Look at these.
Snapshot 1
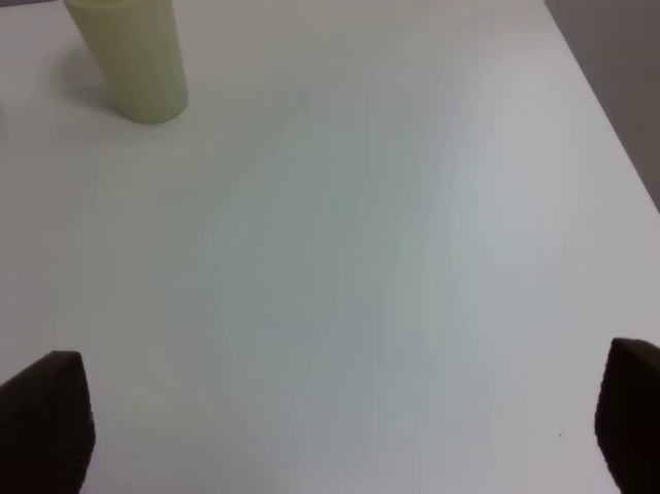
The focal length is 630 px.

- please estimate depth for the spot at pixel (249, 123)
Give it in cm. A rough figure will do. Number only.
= 50
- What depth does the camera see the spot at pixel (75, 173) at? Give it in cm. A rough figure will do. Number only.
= 46
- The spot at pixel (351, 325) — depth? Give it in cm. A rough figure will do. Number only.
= 39
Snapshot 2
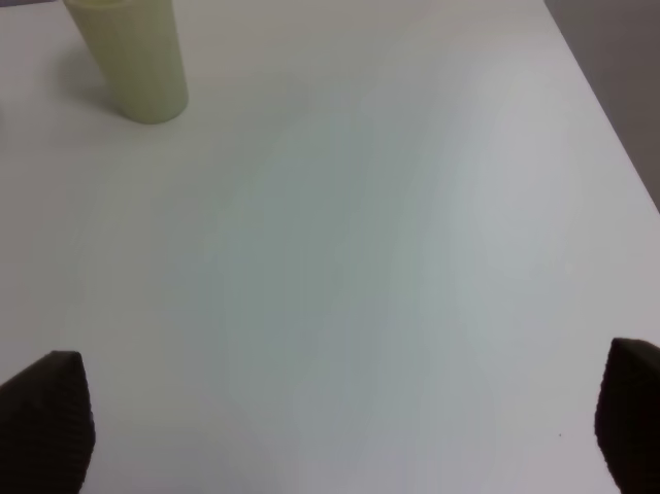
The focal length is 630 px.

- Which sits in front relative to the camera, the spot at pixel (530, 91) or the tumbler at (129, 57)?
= tumbler at (129, 57)
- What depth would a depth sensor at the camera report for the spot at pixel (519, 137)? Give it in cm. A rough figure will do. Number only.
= 50
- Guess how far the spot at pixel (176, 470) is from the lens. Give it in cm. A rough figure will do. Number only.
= 33
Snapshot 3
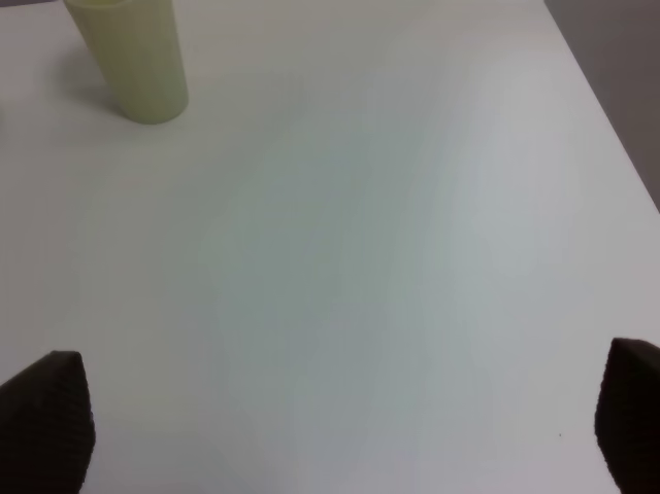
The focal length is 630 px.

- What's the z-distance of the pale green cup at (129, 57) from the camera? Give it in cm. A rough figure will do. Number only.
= 44
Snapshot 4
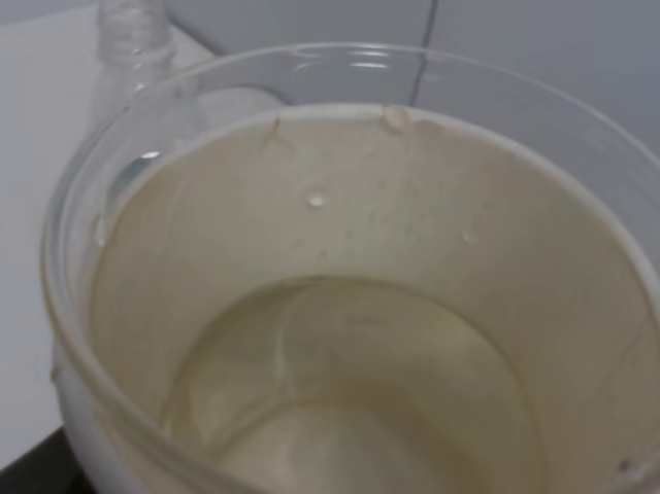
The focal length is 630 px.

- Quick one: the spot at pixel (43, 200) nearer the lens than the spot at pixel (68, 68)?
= Yes
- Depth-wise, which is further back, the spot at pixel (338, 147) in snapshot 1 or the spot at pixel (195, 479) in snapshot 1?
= spot at pixel (338, 147) in snapshot 1
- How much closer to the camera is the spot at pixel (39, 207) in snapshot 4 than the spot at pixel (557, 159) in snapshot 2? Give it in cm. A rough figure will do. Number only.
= 6
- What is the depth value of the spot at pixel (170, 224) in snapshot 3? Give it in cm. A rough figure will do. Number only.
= 44
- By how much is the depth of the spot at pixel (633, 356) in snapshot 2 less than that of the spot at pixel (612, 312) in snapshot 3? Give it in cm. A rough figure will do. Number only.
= 29
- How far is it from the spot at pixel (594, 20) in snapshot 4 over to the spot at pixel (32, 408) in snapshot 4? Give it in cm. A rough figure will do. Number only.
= 37
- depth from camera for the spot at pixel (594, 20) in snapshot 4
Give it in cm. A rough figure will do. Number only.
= 37
